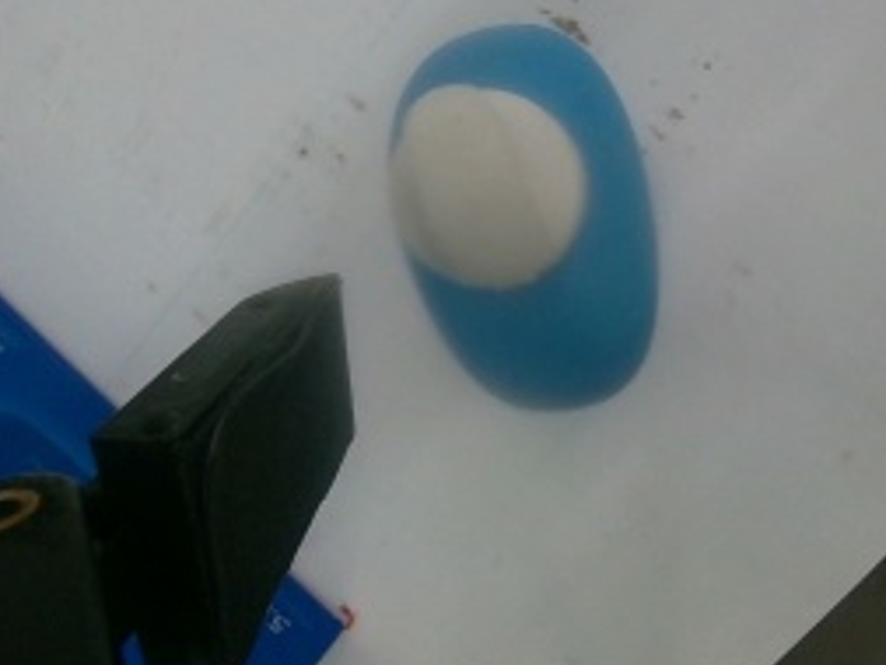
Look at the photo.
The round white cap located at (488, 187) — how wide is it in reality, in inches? ~1.3in.
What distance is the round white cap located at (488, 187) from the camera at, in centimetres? ~12.1cm.
